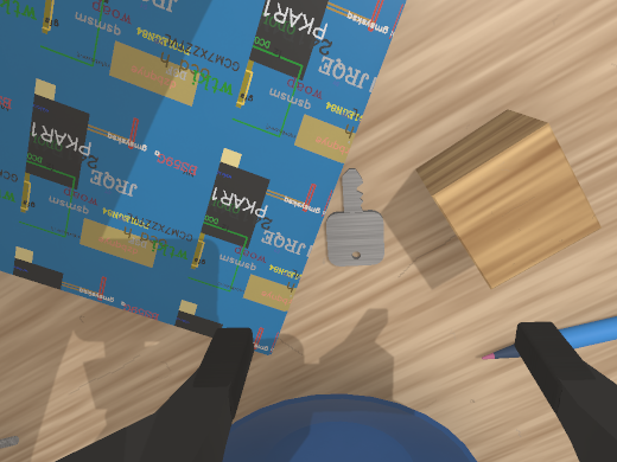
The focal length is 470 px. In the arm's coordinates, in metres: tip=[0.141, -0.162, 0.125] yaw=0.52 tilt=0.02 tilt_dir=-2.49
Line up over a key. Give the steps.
Key: at (355, 228)
Where the gripper would land: (369, 219)
Offset right in the picture ~ -0.006 m
Offset up in the picture ~ -0.004 m
Picture right, in the arm's axes = (cos(yaw), sin(yaw)) = (cos(0.52), sin(0.52)) = (0.868, 0.497)
Picture up, in the arm's axes = (-sin(yaw), cos(yaw)) = (-0.497, 0.868)
Move = offset right * picture right + offset up * picture up = -0.006 * (0.868, 0.497) + (-0.004) * (-0.497, 0.868) = (-0.003, -0.006) m
New position = tip + move = (0.141, -0.162) + (-0.003, -0.006) = (0.138, -0.168) m
Distance to move = sqrt((-0.003)**2 + (-0.006)**2) = 0.007 m
Lined up to begin with (within 0.02 m)? 0.007 < 0.02, so yes
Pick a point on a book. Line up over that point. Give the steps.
Book: at (146, 126)
Where the gripper would land: (369, 219)
Offset right in the picture ~ -0.083 m
Offset up in the picture ~ 0.045 m
Picture right, in the arm's axes = (cos(yaw), sin(yaw)) = (cos(0.52), sin(0.52)) = (0.868, 0.497)
Picture up, in the arm's axes = (-sin(yaw), cos(yaw)) = (-0.497, 0.868)
Move = offset right * picture right + offset up * picture up = -0.083 * (0.868, 0.497) + 0.045 * (-0.497, 0.868) = (-0.094, -0.002) m
New position = tip + move = (0.141, -0.162) + (-0.094, -0.002) = (0.047, -0.164) m
Distance to move = sqrt((-0.094)**2 + (-0.002)**2) = 0.094 m
Lined up to begin with (within 0.02 m)? 0.094 >= 0.02, so no
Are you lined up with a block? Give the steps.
Block: at (509, 196)
Where the gripper would land: (369, 219)
Offset right in the picture ~ 0.047 m
Offset up in the picture ~ 0.022 m
Picture right, in the arm's axes = (cos(yaw), sin(yaw)) = (cos(0.52), sin(0.52)) = (0.868, 0.497)
Picture up, in the arm's axes = (-sin(yaw), cos(yaw)) = (-0.497, 0.868)
Move = offset right * picture right + offset up * picture up = 0.047 * (0.868, 0.497) + 0.022 * (-0.497, 0.868) = (0.030, 0.042) m
New position = tip + move = (0.141, -0.162) + (0.030, 0.042) = (0.171, -0.120) m
Distance to move = sqrt(0.030**2 + 0.042**2) = 0.052 m
Lined up (within 0.02 m)? 0.052 >= 0.02, so no
